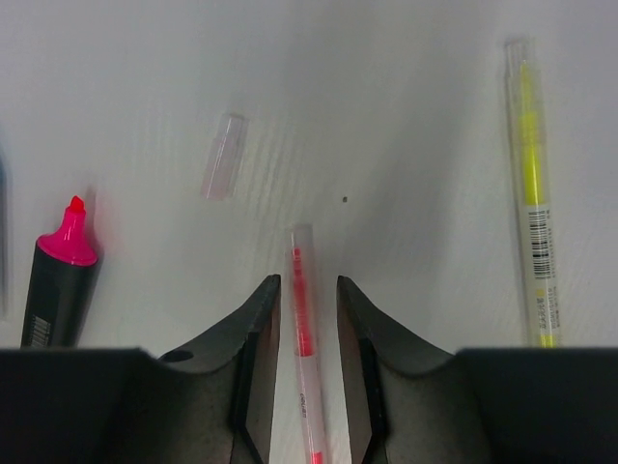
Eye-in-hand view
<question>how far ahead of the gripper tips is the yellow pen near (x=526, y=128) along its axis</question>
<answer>1.2 inches</answer>
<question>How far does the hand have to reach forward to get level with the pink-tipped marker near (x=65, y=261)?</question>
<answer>0.6 inches</answer>
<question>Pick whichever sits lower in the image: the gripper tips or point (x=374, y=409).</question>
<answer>Point (x=374, y=409)</answer>
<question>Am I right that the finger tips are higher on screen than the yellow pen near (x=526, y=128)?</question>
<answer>No</answer>
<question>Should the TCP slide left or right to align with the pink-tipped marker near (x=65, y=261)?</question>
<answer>Left</answer>
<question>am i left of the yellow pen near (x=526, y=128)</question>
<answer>Yes</answer>
